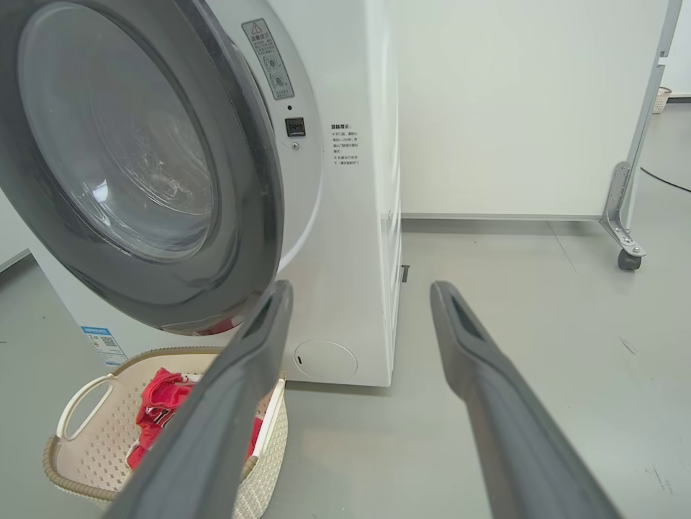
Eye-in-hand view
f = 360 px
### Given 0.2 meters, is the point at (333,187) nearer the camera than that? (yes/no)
no

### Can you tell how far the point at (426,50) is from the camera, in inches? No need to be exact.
33 inches

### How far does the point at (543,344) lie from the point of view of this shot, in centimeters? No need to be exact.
70 centimeters

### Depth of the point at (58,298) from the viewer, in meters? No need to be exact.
0.99 meters

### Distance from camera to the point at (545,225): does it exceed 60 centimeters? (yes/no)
yes

